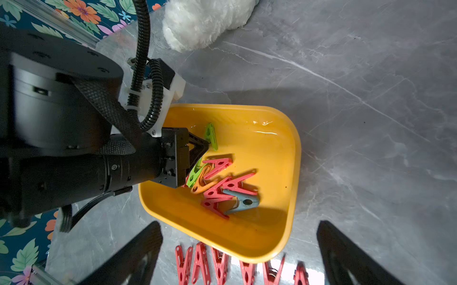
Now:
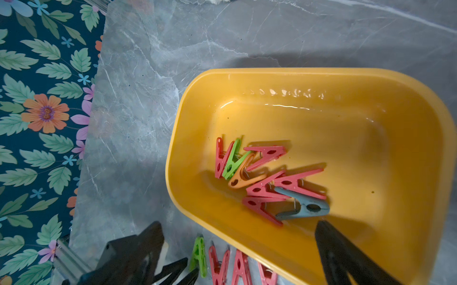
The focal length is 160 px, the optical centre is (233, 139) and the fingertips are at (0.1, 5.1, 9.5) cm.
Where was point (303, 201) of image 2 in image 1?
[241, 198]
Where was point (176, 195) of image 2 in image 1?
[150, 205]
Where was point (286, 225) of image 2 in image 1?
[231, 218]
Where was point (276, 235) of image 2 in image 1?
[225, 226]
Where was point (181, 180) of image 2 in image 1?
[153, 192]
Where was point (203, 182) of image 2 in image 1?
[172, 192]
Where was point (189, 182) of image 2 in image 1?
[160, 194]
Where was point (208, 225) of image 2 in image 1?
[176, 225]
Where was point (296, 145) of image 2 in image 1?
[238, 157]
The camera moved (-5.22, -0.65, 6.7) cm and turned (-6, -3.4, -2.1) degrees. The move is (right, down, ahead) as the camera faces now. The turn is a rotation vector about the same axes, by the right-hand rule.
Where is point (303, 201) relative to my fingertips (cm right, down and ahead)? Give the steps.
In image 1: (241, 198)
Lens distortion: small
With the camera's turn undone = (241, 198) rotated by (6, 3.4, 2.1) degrees = (248, 180)
Parallax in x = 248 − 303 = -55 px
Pixels from centre = 248 − 233 = 15 px
Depth = (focal length × move right − pixels from centre × move ahead) ÷ parallax = (160 × (-5.22) − 15 × 6.7) ÷ (-55) = (-835.2 − 100.5) ÷ (-55) = -935.7 ÷ (-55) = 17.0 cm
Right of the camera ≈ 7.4 cm
Down from the camera ≈ 6.1 cm
From the fingertips = (right, down, depth) − fingertips = (7.4, 6.1, 17.0) − (0.1, 5.1, 9.5) = (7.3, 1.0, 7.5) cm
Between the fingers? no
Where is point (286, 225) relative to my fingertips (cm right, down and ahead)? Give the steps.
In image 1: (231, 218)
Lens distortion: small
With the camera's turn undone = (231, 218) rotated by (6, 3.4, 2.1) degrees = (238, 198)
Parallax in x = 238 − 286 = -48 px
Pixels from centre = 238 − 233 = 5 px
Depth = (focal length × move right − pixels from centre × move ahead) ÷ parallax = (160 × (-5.22) − 5 × 6.7) ÷ (-48) = (-835.2 − 33.5) ÷ (-48) = -868.7 ÷ (-48) = 18.1 cm
Right of the camera ≈ 6.0 cm
Down from the camera ≈ 9.1 cm
From the fingertips = (right, down, depth) − fingertips = (6.0, 9.1, 18.1) − (0.1, 5.1, 9.5) = (5.9, 4.0, 8.6) cm
Between the fingers? no
